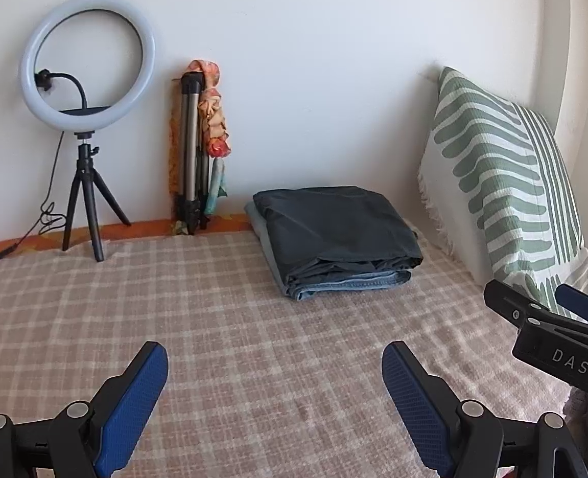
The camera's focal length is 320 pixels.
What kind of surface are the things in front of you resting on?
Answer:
A checked brown-and-cream cloth
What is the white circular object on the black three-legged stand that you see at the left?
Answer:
It is a ring light.
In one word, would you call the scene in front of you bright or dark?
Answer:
Bright
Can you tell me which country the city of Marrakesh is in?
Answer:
Morocco
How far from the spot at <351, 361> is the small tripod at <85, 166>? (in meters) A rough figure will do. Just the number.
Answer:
0.51
